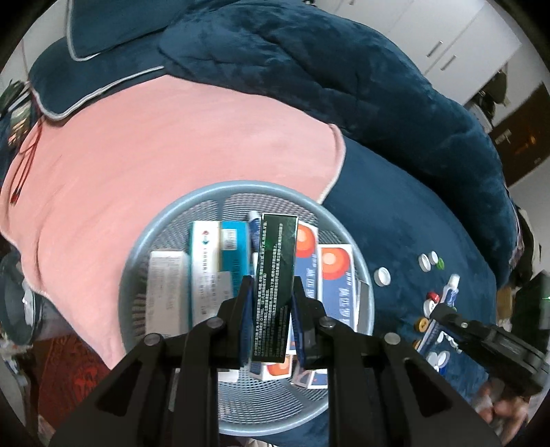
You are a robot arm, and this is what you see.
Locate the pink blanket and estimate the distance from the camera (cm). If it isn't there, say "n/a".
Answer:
(154, 144), 28 cm
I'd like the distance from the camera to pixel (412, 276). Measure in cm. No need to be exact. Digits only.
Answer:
35
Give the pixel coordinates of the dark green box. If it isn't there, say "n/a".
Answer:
(275, 285)
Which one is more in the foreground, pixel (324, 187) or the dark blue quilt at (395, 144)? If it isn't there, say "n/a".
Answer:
pixel (324, 187)
